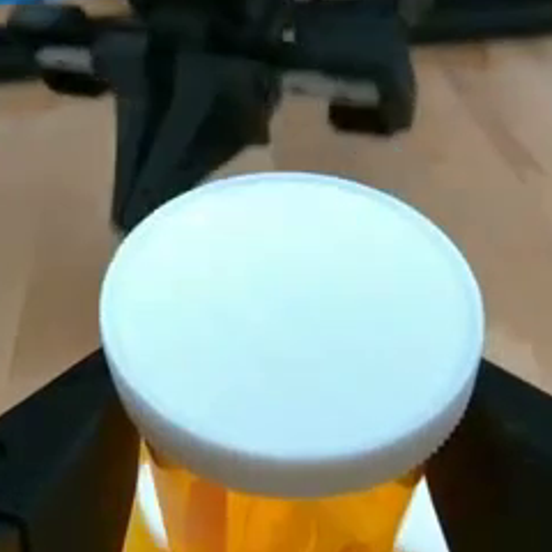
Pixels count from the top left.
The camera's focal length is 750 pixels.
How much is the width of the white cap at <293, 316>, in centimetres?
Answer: 4.0
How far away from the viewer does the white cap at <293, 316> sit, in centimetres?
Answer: 8.1
